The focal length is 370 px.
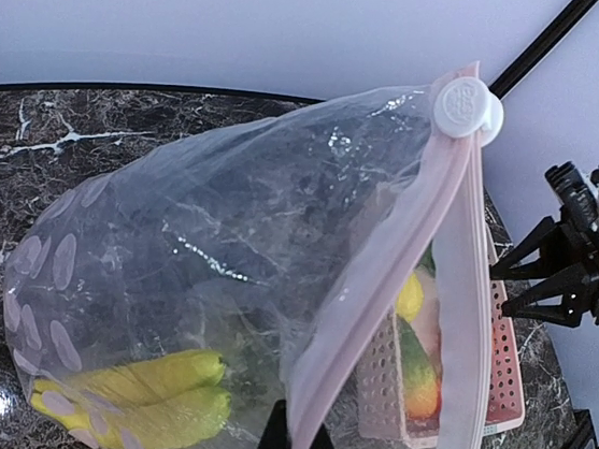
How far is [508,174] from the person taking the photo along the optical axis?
0.741 metres

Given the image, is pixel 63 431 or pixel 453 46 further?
pixel 453 46

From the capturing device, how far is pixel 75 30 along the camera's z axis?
0.361 m

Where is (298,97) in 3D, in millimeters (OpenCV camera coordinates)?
(-1, -215, 600)

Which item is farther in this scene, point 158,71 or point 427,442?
point 158,71

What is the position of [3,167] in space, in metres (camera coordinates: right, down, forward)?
(-0.326, -0.062, 0.312)

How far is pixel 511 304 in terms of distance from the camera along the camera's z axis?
27.2 cm

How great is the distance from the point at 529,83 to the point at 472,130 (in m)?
0.809

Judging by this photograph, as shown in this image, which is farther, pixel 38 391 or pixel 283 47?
pixel 283 47

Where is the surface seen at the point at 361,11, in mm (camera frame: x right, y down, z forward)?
(95, -314, 478)

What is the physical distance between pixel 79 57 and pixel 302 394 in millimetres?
507

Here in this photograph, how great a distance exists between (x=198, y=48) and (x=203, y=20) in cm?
4.7

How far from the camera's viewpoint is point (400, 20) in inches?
20.14

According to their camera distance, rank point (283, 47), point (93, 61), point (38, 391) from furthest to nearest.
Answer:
1. point (283, 47)
2. point (93, 61)
3. point (38, 391)

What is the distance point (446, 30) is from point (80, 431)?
0.736m

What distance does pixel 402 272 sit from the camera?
0.075 metres

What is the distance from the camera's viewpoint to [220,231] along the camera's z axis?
29.5cm

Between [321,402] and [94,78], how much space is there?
52.5cm

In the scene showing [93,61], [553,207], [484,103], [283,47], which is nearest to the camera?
[484,103]

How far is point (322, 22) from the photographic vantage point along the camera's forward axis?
0.481 meters

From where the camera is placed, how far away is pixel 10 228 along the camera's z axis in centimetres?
29.1

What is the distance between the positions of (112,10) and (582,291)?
22.45 inches

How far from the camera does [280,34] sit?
1.580 feet
